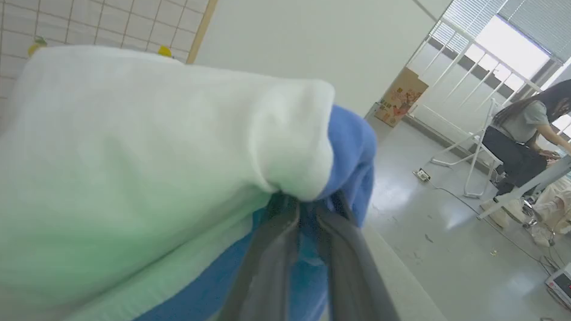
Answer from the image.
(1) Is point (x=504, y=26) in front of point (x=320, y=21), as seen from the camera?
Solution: No
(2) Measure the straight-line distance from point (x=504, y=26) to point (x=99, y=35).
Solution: ~4.30 meters
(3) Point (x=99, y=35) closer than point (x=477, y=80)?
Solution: Yes
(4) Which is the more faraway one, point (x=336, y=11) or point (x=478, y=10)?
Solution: Point (x=478, y=10)
